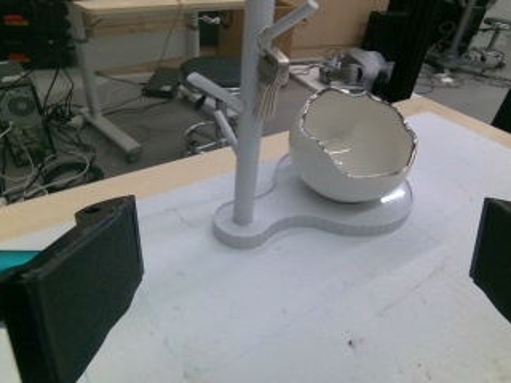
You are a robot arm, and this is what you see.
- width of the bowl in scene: 12.4 centimetres
